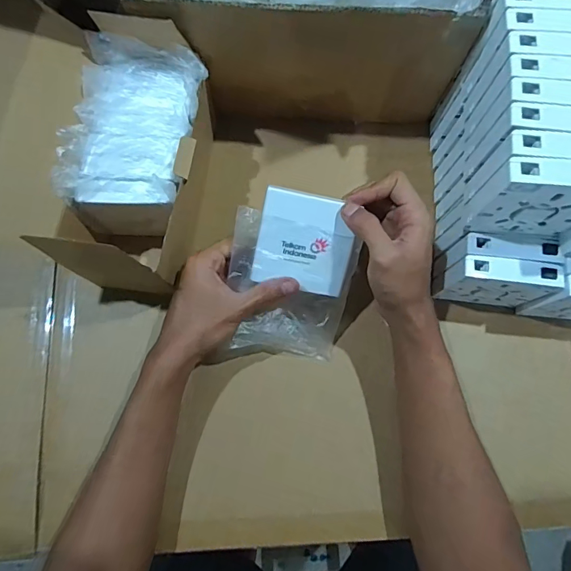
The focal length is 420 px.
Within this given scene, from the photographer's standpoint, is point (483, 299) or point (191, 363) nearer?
point (191, 363)

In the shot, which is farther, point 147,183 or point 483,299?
point 483,299

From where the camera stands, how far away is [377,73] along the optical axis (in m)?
0.420

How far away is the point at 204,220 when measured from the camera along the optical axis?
0.468 meters

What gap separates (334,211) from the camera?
1.190 feet

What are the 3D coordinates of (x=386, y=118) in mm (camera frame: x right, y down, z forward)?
(112, -186, 468)

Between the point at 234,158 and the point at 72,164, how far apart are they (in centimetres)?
17.5

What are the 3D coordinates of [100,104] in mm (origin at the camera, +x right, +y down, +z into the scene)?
(-165, -161, 373)

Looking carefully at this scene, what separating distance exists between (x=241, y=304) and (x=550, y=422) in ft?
1.101

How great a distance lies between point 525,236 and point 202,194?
32.6cm

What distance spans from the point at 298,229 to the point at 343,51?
186 millimetres

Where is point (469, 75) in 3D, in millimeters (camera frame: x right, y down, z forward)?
(170, -194, 388)

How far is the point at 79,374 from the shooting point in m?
0.429

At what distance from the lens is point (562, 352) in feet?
1.429

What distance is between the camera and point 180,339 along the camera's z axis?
1.172 feet

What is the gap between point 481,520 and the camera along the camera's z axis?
1.065 feet

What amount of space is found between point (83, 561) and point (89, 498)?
1.72 inches

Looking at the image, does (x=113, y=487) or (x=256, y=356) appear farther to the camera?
(x=256, y=356)

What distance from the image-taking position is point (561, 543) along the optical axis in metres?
1.035

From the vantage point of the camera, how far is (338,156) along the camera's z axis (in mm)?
483

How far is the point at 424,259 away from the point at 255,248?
0.145 meters
